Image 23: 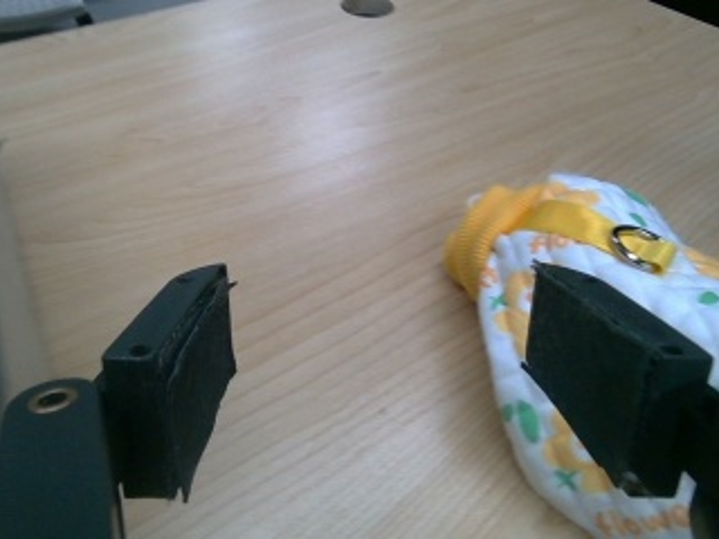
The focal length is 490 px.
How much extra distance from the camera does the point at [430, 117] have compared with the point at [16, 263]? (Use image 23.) roughly 119 millimetres
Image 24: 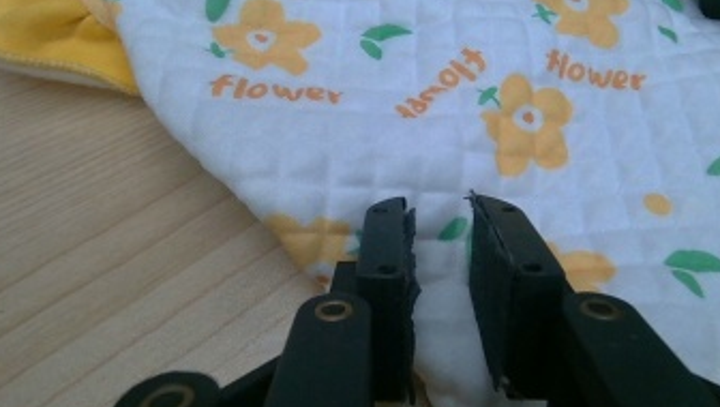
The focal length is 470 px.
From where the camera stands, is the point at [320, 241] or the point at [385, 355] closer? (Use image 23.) the point at [385, 355]
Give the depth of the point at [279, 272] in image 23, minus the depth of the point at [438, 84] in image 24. 118 millimetres
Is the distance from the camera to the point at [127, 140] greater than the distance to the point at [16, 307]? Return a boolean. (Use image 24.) true
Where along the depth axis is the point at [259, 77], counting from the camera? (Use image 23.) roughly 353 millimetres
